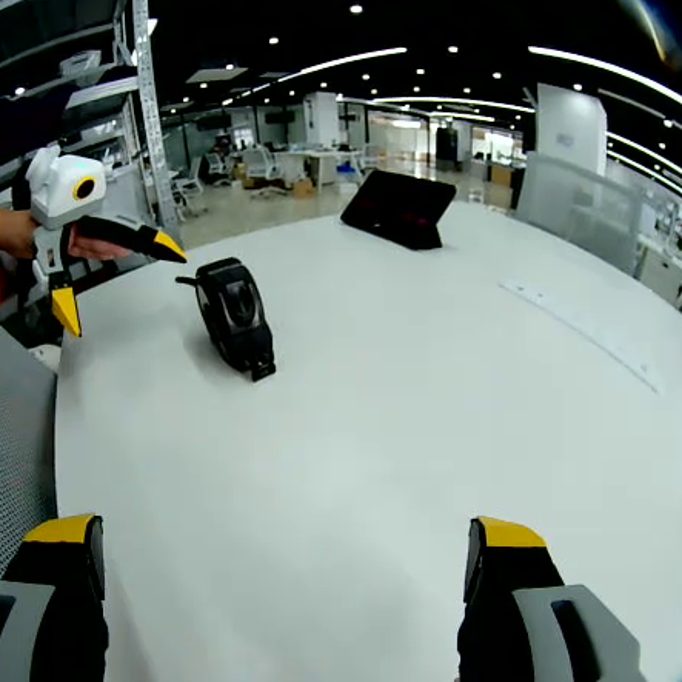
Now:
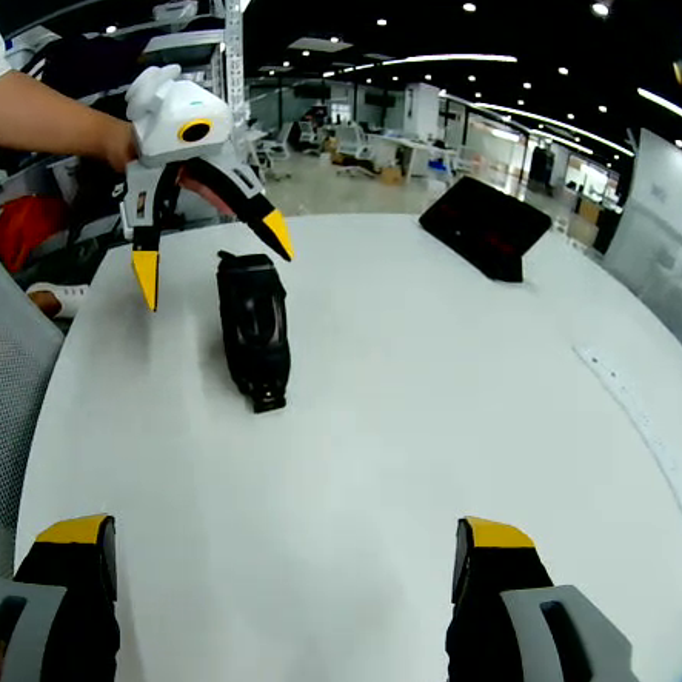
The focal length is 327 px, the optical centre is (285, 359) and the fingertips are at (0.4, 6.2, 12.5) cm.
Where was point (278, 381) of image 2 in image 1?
[266, 353]
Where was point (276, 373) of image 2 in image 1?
[263, 347]
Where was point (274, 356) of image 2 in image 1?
[258, 333]
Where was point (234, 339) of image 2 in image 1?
[224, 324]
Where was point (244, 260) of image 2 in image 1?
[218, 264]
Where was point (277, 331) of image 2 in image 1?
[257, 313]
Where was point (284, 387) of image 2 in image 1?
[271, 356]
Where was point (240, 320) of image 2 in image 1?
[228, 306]
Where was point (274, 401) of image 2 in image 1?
[268, 367]
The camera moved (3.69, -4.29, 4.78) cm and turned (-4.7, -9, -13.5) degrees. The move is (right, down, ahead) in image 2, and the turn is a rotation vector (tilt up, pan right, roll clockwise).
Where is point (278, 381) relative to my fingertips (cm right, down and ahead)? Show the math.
Same point in image 1: (266, 353)
Lens distortion: small
Corrected for the turn = (266, 353) rotated by (4.7, 9, 13.5) degrees = (322, 328)
Parallax in y = 328 - 381 = -53 px
Pixels from centre = 328 - 359 = -31 px
Depth = (focal length * move down - pixels from centre * move ahead) / parallax = (327 * (-4.29) - (-31) * 4.78) / (-53) = (-1402.83 - (-148.18)) / (-53) = -1254.65 / (-53) = 23.7 cm
Right of the camera = (x - centre x) * depth / focal length = (278 - 285) * 23.7 / 327 = -0.5 cm
Down from the camera = (y - centre y) * depth / focal length = (381 - 359) * 23.7 / 327 = 1.6 cm
From the fingertips = (right, down, depth) - fingertips = (-0.5, 1.6, 23.7) - (0.4, 6.2, 12.5) = (-0.9, -4.6, 11.2) cm
Is that point where the fingertips would close? no
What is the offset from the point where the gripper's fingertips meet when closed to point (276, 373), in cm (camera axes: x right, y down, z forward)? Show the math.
Same point in image 1: (263, 347)
Lens distortion: small
Corrected for the turn = (263, 347) rotated by (4.7, 9, 13.5) degrees = (321, 321)
Parallax in y = 321 - 373 = -52 px
Pixels from centre = 321 - 359 = -38 px
Depth = (focal length * move down - pixels from centre * move ahead) / parallax = (327 * (-4.29) - (-38) * 4.78) / (-52) = (-1402.83 - (-181.64)) / (-52) = -1221.19 / (-52) = 23.5 cm
Right of the camera = (x - centre x) * depth / focal length = (276 - 285) * 23.5 / 327 = -0.6 cm
Down from the camera = (y - centre y) * depth / focal length = (373 - 359) * 23.5 / 327 = 1.0 cm
From the fingertips = (right, down, depth) - fingertips = (-0.6, 1.0, 23.5) - (0.4, 6.2, 12.5) = (-1.0, -5.2, 11.0) cm
Is that point where the fingertips would close? no
